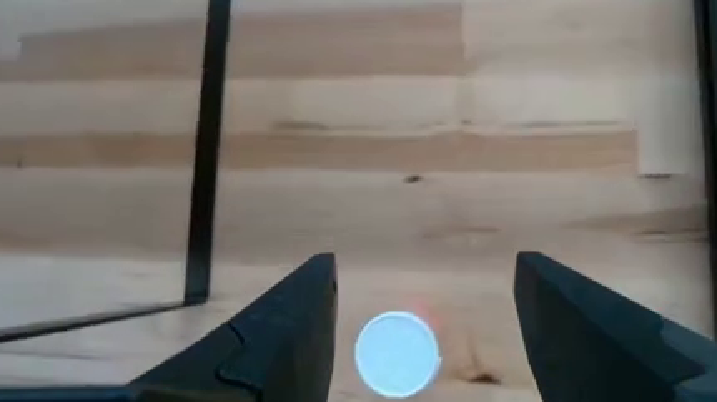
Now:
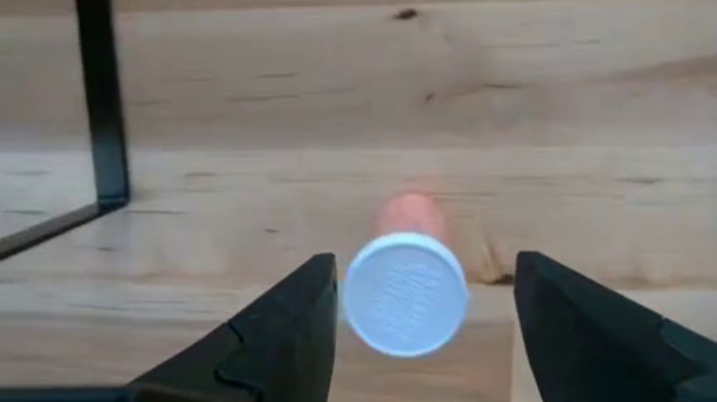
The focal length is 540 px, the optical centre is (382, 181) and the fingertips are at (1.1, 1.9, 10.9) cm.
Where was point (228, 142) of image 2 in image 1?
[284, 261]
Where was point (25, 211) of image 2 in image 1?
[130, 303]
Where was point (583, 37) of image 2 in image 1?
[535, 198]
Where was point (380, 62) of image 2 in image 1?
[393, 210]
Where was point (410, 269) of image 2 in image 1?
[401, 334]
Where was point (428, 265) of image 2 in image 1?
[415, 331]
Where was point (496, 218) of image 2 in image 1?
[472, 327]
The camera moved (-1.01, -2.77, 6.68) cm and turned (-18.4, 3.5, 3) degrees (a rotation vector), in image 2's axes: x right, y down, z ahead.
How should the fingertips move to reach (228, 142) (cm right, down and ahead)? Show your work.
In image 1: (284, 261)
Lens distortion: small
Corrected for the turn = (284, 261) rotated by (18.4, -3.5, -3) degrees = (249, 92)
Disparity in y = 92 - 142 = -50 px
Pixels from centre = 92 - 181 = -89 px
Depth = (focal length × move down - pixels from centre × move ahead) / disparity = (540 × (-2.77) - (-89) × 6.68) / (-50) = (-1495.8 - (-594.52)) / (-50) = -901.28 / (-50) = 18.0 cm
Right of the camera = (x - centre x) × depth / focal length = (228 - 382) × 18.0 / 540 = -5.1 cm
Down from the camera = (y - centre y) × depth / focal length = (142 - 181) × 18.0 / 540 = -1.3 cm
From the fingertips = (right, down, depth) - fingertips = (-5.1, -1.3, 18.0) - (1.1, 1.9, 10.9) = (-6.2, -3.2, 7.1) cm
Between the fingers? no
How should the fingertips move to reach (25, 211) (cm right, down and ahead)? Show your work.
In image 1: (130, 303)
Lens distortion: small
Corrected for the turn = (130, 303) rotated by (18.4, -3.5, -3) degrees = (97, 142)
Disparity in x = 97 - 25 = 72 px
Pixels from centre = 97 - 382 = -285 px
Depth = (focal length × move right - pixels from centre × move ahead) / disparity = (540 × (-1.01) - (-285) × 6.68) / 72 = (-545.4 - (-1903.8)) / 72 = 1358.4 / 72 = 18.9 cm
Right of the camera ≈ -12.7 cm
Down from the camera ≈ 1.1 cm
From the fingertips = (right, down, depth) - fingertips = (-12.7, 1.1, 18.9) - (1.1, 1.9, 10.9) = (-13.8, -0.8, 8.0) cm
Between the fingers? no
